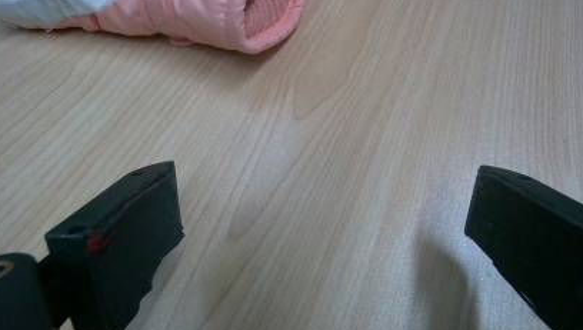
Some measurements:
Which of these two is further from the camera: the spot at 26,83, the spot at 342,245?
The spot at 26,83.
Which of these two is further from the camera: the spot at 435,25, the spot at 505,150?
The spot at 435,25.
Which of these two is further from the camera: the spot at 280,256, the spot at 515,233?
The spot at 280,256.
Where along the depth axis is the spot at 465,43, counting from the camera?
~15.8 centimetres.
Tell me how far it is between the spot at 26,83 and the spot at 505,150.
~23.7 centimetres.
